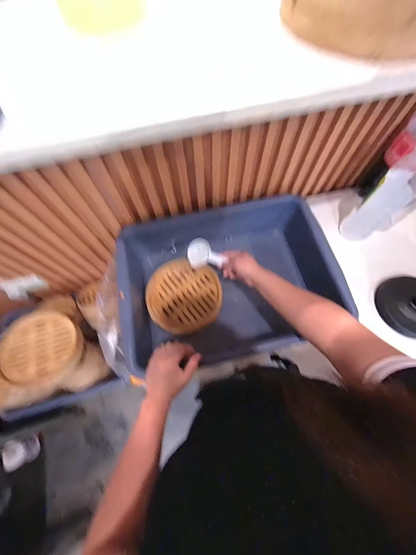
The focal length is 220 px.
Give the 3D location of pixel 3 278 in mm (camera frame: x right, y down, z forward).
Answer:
(-626, 3, 671)

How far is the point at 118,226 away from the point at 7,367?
484 millimetres

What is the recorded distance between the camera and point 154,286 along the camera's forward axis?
621mm

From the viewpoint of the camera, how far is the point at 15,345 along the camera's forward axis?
2.039 feet

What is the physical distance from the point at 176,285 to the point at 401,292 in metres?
0.566

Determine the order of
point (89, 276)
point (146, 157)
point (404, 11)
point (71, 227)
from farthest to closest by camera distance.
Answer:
1. point (89, 276)
2. point (71, 227)
3. point (146, 157)
4. point (404, 11)

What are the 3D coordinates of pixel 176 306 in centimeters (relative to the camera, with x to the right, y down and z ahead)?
(-8.6, 8.1, 60.4)

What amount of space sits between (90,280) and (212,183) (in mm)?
579

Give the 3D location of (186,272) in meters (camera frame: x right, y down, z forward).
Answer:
(-0.063, -0.014, 0.639)

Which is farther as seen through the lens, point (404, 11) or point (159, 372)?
point (159, 372)

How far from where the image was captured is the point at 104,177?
46.1 centimetres

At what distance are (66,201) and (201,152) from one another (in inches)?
12.63

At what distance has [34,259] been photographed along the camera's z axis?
647mm

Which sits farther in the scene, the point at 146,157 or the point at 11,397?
the point at 11,397

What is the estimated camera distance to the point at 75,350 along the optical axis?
25.41 inches

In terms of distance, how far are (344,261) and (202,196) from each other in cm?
45.3

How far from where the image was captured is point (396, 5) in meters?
0.188

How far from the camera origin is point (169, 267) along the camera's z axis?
642 mm

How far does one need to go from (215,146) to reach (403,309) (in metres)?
0.571

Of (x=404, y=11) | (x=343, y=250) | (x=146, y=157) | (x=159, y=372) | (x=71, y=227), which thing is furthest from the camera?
(x=343, y=250)

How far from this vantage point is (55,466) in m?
1.034

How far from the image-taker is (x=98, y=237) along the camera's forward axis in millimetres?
630

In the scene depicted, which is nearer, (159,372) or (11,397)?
(159,372)
